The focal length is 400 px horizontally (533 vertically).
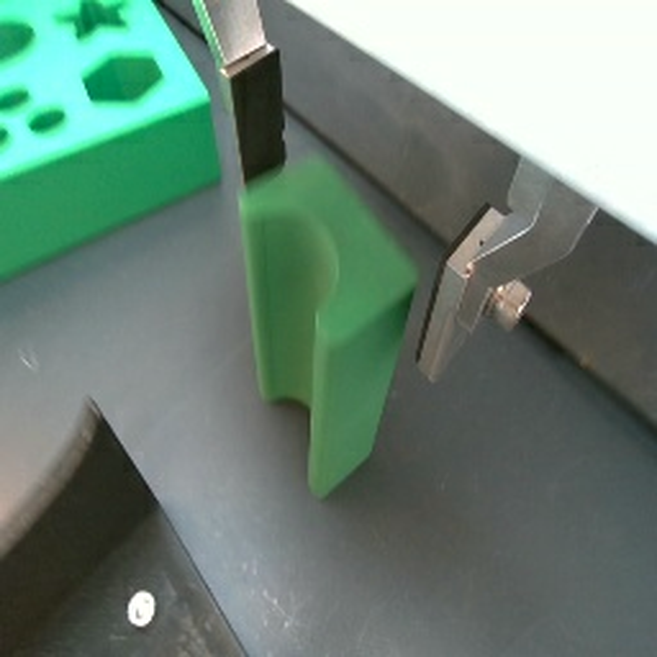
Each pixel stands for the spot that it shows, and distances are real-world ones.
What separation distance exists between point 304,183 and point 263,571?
0.13 metres

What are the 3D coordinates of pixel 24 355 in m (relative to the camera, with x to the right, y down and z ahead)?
(-0.168, 0.012, 0.225)

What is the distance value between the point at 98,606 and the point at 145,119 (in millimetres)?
202

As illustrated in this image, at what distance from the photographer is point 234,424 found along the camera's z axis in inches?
8.33

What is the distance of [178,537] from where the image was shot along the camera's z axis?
0.18 metres

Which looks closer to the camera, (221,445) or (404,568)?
(404,568)

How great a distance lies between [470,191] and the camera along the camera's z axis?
0.26 meters

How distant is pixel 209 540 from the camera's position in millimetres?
185

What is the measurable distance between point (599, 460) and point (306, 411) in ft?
0.51

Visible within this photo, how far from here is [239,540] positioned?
0.19 metres

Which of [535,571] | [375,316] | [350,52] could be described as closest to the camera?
[375,316]

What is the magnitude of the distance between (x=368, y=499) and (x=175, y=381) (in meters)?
0.11

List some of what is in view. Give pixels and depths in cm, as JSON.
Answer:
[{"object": "curved notch", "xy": [304, 270], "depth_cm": 15.2}]

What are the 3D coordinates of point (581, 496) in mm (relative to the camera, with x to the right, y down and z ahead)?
(132, 64, 201)

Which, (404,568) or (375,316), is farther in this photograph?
(404,568)

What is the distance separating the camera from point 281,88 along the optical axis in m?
0.14

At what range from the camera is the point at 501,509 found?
197 mm

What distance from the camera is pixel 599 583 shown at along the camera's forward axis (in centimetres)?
18.3
